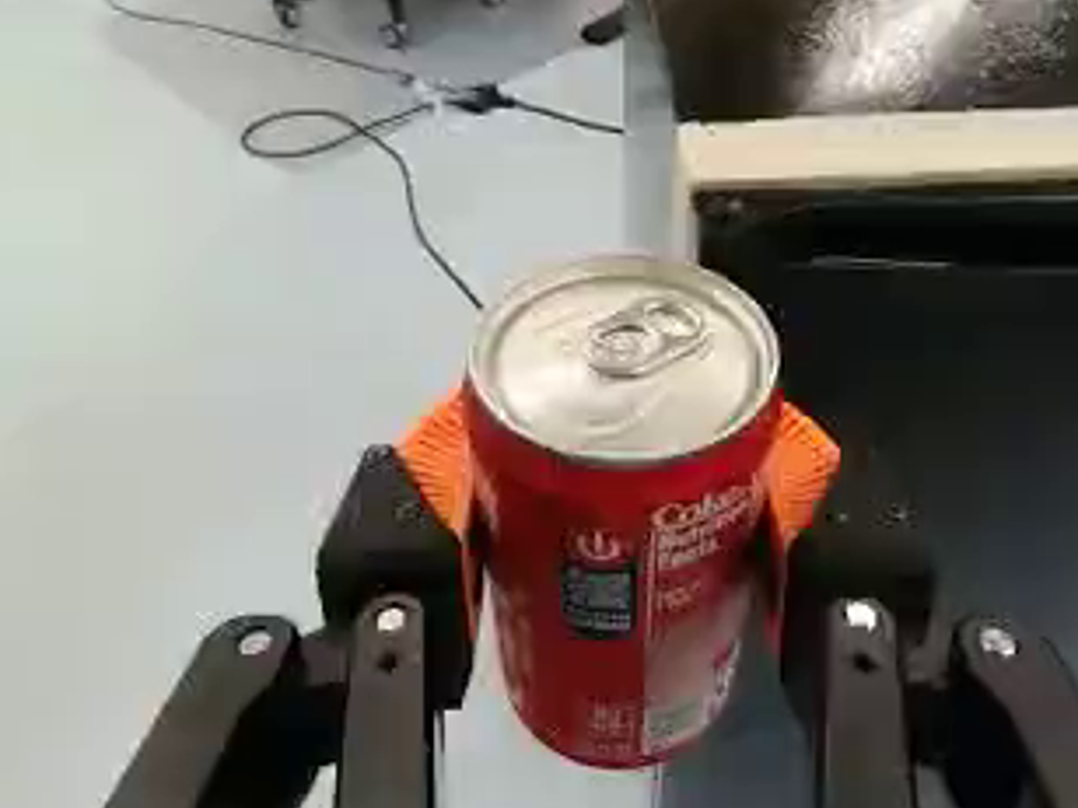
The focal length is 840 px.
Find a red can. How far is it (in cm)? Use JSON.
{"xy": [624, 407], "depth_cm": 14.5}
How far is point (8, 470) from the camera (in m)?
1.171
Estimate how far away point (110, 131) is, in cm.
187.4
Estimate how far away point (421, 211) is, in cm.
164.2
